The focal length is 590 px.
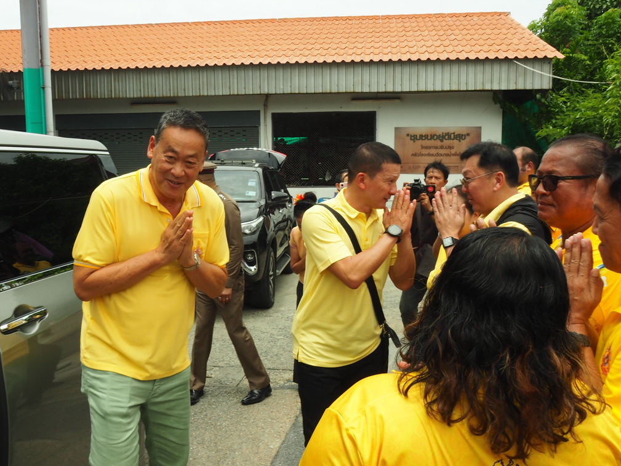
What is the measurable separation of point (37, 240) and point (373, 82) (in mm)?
12106

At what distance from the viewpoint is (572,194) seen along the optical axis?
8.05 feet

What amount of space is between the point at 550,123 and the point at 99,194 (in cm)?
1290

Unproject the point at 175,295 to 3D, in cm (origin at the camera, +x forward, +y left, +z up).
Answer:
(258, 60, -27)

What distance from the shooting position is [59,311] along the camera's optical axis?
2552mm

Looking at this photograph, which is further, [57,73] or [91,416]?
[57,73]

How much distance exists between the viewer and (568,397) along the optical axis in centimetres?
119

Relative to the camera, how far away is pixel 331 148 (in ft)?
49.4

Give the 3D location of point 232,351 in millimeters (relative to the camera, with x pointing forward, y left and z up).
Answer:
(6092, 818, -1243)

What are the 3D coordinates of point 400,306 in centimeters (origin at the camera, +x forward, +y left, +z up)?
(544, -84, -68)

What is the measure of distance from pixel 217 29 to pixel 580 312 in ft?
59.6

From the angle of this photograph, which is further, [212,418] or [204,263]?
[212,418]

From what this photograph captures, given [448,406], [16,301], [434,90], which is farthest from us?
[434,90]

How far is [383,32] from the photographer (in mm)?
17053

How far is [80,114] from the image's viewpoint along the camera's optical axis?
50.8 feet

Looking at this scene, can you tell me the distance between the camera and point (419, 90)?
1379cm

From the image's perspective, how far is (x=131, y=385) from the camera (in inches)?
94.6

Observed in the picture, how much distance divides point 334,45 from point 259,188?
8.67 m

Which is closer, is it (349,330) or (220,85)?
(349,330)

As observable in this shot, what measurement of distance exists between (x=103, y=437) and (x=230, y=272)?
2.81 m

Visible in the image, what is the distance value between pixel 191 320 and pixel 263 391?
89.9 inches

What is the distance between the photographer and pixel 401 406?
3.87 feet

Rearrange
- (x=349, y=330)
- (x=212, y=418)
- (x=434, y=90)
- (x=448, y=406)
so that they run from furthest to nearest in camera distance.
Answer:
(x=434, y=90)
(x=212, y=418)
(x=349, y=330)
(x=448, y=406)
